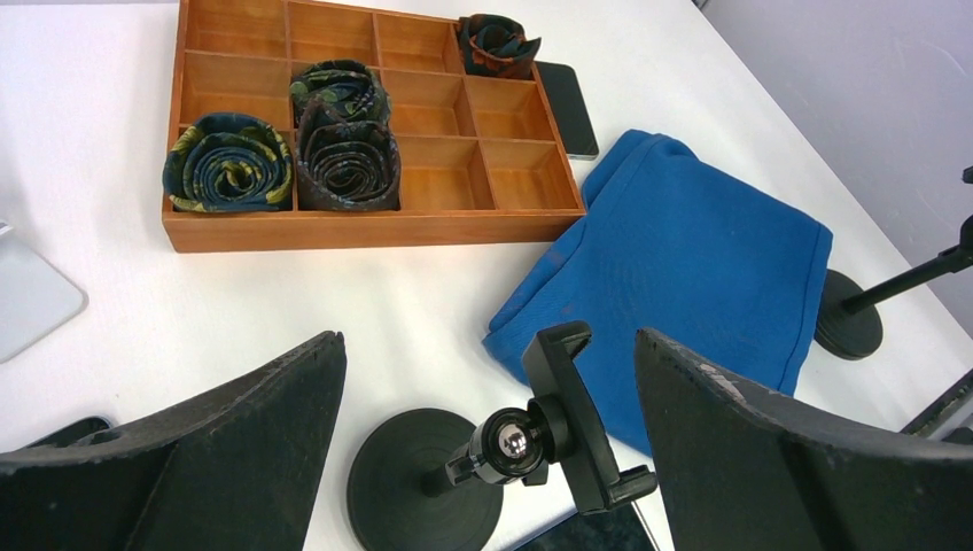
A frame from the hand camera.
The approach depth from the fingertips to the blue cloth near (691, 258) is about 0.247 m.
Relative to the end effector, the stand near (434, 467) falls on the left.
Measured left/right from the fingertips, the blue cloth sits 0.201 m to the right.
The forward offset of the stand near (434, 467) from the gripper's fingertips along the gripper's axis is 0.039 m.
